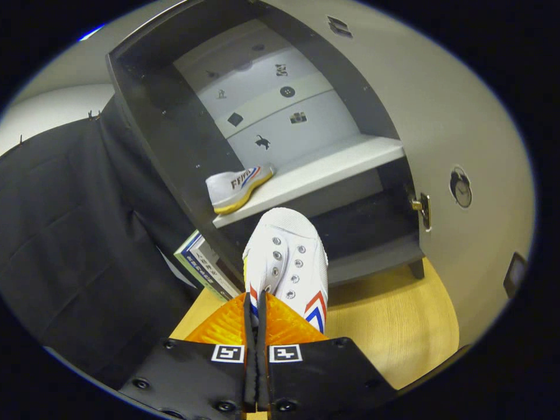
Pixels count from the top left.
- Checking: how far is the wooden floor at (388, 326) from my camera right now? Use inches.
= 9.6
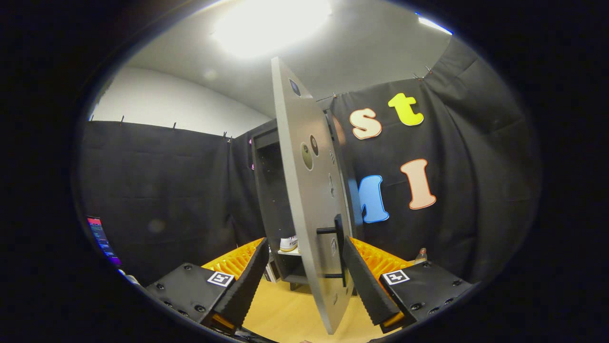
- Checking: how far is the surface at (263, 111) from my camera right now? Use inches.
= 97.3
